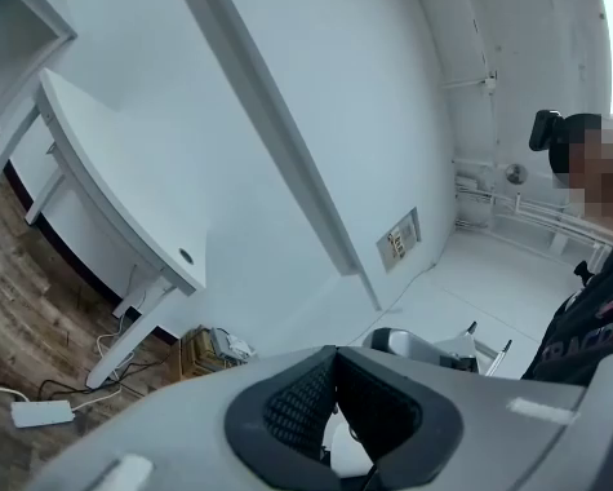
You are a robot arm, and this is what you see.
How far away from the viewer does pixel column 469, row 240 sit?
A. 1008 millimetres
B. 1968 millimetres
B. 1968 millimetres
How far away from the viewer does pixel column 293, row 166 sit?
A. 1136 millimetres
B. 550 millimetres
A. 1136 millimetres
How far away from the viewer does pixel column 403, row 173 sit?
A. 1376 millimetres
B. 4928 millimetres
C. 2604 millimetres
A. 1376 millimetres
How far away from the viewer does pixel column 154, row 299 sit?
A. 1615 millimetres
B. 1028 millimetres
B. 1028 millimetres
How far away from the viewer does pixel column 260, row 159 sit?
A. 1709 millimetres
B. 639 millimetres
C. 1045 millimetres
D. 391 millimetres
C. 1045 millimetres
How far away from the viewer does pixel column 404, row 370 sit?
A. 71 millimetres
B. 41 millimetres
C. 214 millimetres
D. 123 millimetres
A. 71 millimetres
